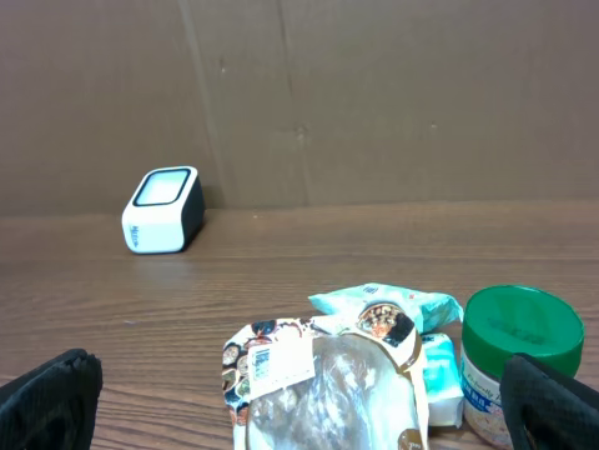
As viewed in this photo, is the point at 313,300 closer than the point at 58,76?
Yes

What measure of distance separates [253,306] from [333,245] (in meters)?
0.147

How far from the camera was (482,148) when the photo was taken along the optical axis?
55.5 centimetres

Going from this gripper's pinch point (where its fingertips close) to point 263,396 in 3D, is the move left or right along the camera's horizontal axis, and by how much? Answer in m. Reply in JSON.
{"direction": "left", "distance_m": 0.025}

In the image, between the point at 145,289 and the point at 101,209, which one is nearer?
the point at 145,289

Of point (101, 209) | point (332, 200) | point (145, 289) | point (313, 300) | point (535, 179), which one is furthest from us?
point (101, 209)

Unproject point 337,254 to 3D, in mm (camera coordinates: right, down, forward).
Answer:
(48, 37, 508)

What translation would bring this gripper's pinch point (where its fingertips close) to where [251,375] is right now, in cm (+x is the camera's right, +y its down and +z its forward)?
(-3.5, 7.0, 18.8)

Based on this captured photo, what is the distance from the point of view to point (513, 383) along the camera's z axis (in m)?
0.090

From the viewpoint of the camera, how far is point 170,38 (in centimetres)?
59.5

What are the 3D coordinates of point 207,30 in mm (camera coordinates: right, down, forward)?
(-131, -277, 577)

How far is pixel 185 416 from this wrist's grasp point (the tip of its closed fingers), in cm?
26.6

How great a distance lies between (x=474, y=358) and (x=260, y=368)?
14.1cm

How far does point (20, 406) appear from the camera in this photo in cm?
6.9

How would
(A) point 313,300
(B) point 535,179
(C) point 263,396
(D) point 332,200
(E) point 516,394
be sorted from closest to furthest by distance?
(E) point 516,394 < (C) point 263,396 < (A) point 313,300 < (B) point 535,179 < (D) point 332,200

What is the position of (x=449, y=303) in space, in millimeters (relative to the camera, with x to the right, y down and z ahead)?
(124, 64, 330)

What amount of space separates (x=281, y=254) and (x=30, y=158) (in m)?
0.568

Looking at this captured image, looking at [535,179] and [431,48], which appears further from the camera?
[535,179]

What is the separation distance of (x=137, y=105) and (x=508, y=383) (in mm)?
688

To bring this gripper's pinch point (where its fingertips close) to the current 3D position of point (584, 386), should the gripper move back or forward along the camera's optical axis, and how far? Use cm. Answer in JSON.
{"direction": "back", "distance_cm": 2.2}

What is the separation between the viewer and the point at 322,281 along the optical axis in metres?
0.458

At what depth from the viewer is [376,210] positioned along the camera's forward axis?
0.608 meters

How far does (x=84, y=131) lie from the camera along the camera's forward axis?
712 millimetres

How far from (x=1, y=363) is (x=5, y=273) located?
24.1 cm

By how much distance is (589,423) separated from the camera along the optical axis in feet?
0.220

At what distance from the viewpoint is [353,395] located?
25.0 centimetres

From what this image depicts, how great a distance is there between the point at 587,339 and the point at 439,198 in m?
0.309
